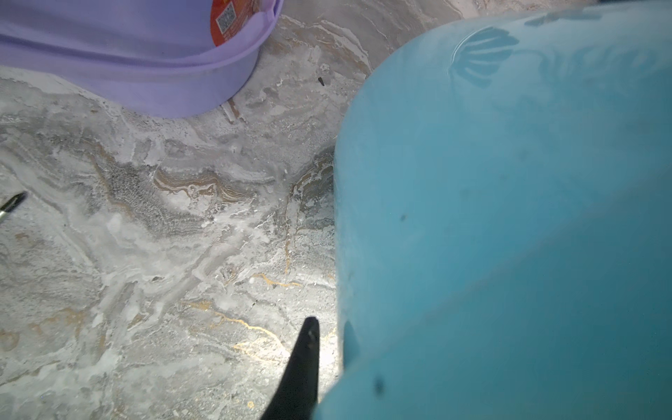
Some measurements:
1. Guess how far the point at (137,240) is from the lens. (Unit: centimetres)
around 19.6 cm
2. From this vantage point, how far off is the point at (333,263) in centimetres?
around 22.3 cm
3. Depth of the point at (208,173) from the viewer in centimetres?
around 21.0 cm
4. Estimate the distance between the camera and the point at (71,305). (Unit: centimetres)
around 18.4 cm
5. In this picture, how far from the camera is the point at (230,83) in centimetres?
around 19.5 cm
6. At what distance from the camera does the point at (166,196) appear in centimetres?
around 20.2 cm
